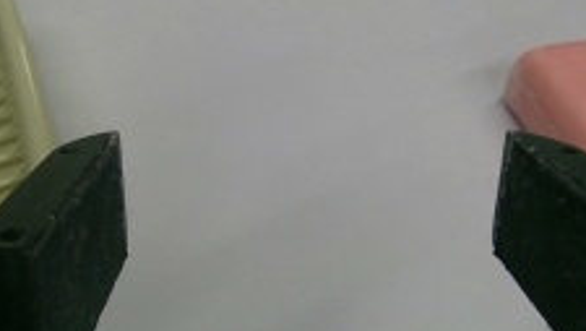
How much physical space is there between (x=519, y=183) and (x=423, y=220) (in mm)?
111

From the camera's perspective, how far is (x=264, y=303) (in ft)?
0.59

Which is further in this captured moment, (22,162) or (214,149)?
(214,149)

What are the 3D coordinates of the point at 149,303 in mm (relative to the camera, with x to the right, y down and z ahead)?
(-44, 42, 173)

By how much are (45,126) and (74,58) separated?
6.9 cm

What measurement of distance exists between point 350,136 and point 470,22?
0.10m

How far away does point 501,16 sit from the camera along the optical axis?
278 mm

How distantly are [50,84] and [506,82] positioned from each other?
0.631 ft

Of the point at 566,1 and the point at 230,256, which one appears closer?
the point at 230,256

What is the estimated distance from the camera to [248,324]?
0.17 meters

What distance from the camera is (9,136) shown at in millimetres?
181

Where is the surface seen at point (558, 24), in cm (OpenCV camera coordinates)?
(12.8, -6.9, 28.0)

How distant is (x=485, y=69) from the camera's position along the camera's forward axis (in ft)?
0.83

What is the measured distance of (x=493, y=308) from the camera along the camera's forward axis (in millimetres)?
188

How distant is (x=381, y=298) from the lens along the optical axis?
0.18 meters

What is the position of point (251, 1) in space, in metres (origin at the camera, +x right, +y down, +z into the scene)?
(-0.020, -0.077, 0.261)

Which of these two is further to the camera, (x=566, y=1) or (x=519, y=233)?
(x=566, y=1)

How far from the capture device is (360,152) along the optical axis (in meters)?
0.22

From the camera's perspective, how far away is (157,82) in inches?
8.89

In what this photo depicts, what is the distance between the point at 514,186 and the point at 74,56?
7.48 inches

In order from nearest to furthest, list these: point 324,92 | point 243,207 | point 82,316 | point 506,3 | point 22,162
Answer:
point 82,316 < point 22,162 < point 243,207 < point 324,92 < point 506,3

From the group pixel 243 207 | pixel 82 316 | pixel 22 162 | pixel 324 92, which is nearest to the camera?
pixel 82 316

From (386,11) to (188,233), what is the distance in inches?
5.83
